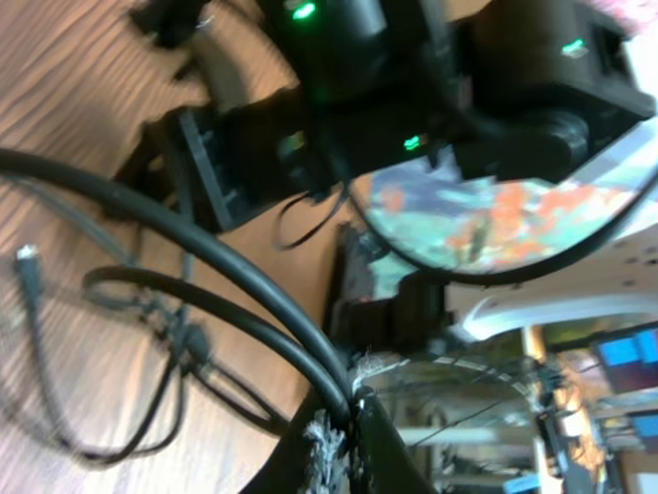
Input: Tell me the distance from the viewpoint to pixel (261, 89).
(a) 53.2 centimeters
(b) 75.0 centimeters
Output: a
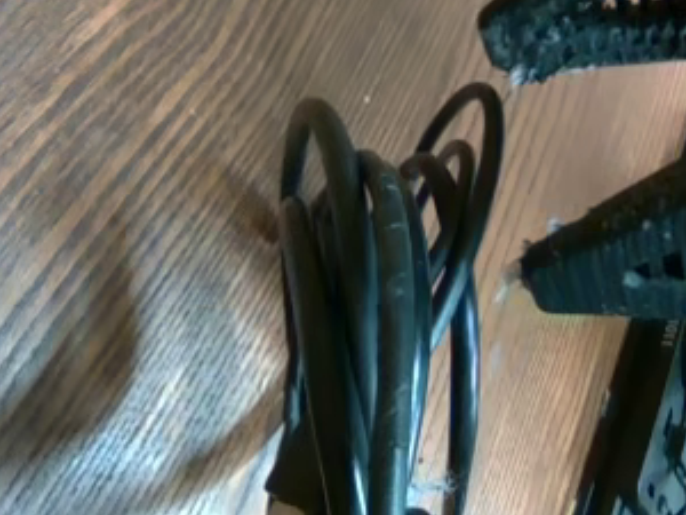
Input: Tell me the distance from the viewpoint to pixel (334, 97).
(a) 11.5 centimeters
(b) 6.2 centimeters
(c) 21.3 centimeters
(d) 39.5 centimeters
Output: c
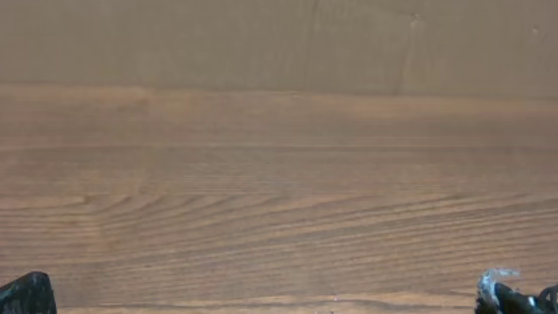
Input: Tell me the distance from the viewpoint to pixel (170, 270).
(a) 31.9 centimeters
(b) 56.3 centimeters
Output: a
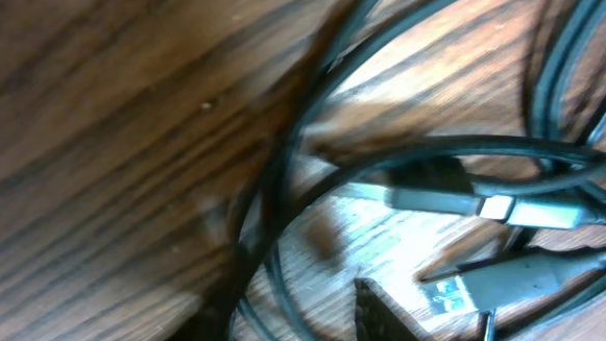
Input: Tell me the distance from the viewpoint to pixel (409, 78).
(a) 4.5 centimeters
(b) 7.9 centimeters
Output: b
